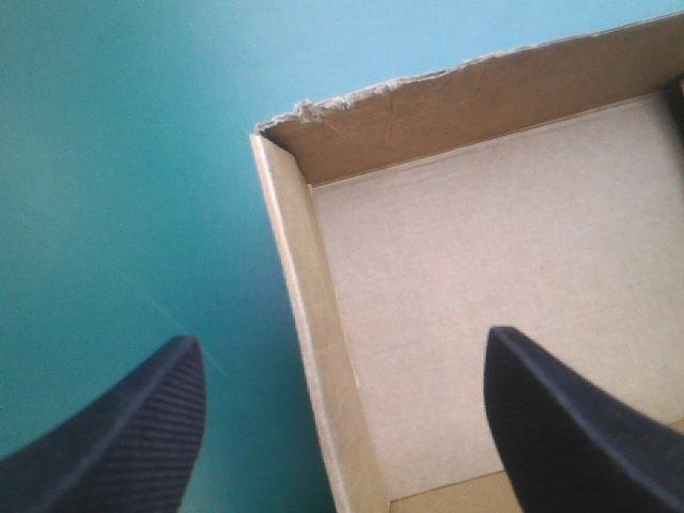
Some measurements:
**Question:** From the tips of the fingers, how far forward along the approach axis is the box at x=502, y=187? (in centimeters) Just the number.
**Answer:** 18.3

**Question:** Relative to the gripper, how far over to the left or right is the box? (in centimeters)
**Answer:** right 9.2

